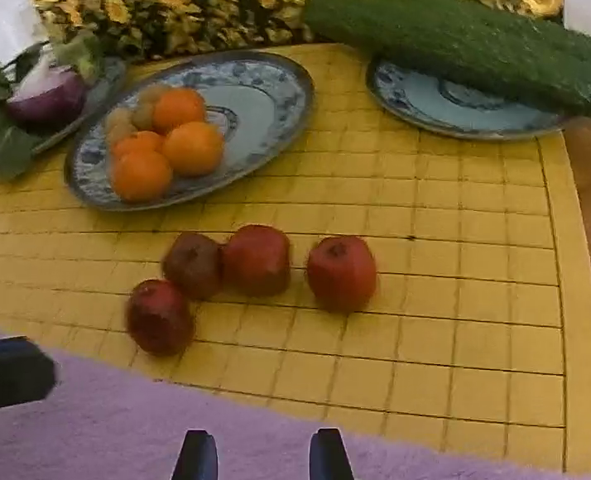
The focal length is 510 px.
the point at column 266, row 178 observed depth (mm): 296
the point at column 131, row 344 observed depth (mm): 234
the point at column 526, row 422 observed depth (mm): 170
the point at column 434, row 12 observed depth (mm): 297
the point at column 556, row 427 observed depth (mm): 165
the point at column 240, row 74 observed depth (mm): 375
